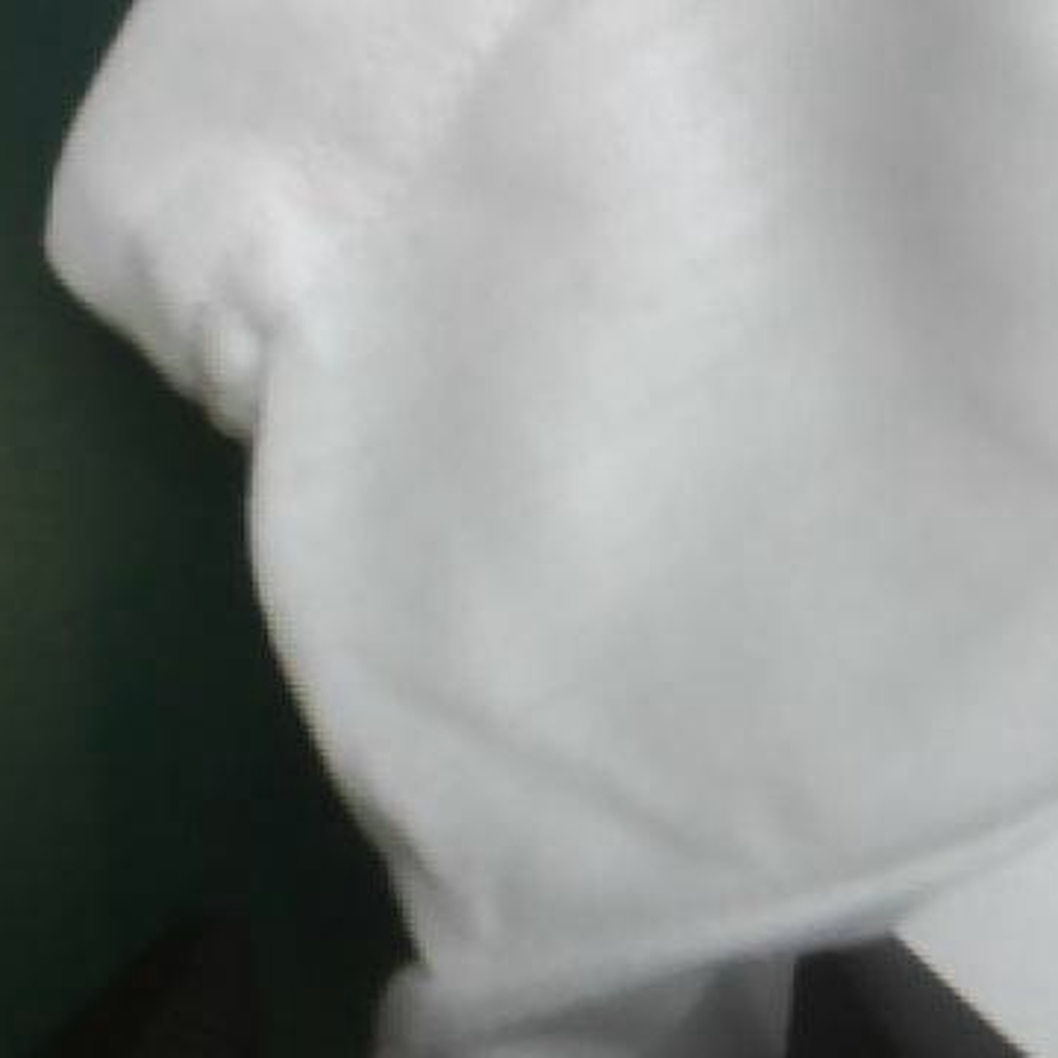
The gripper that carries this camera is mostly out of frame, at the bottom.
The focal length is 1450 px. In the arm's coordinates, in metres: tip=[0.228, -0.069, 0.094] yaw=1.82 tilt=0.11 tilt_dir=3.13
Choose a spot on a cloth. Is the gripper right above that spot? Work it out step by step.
Cloth: at (862, 454)
Going straight down, the gripper lands at: (539, 1014)
Offset right in the image ≈ 0.021 m
Offset up in the image ≈ 0.047 m
Image right, in the arm's axes = (cos(yaw), sin(yaw)) = (cos(1.82), sin(1.82)) = (-0.247, 0.969)
Image up, in the arm's axes = (-sin(yaw), cos(yaw)) = (-0.969, -0.247)
Move = offset right * image right + offset up * image up = 0.021 * (-0.247, 0.969) + 0.047 * (-0.969, -0.247) = (-0.051, 0.009) m
New position = tip + move = (0.228, -0.069) + (-0.051, 0.009) = (0.177, -0.060) m
Distance to move = sqrt((-0.051)^2 + 0.009^2) = 0.052 m
Lined up (within 0.02 m)? 0.052 >= 0.02, so no
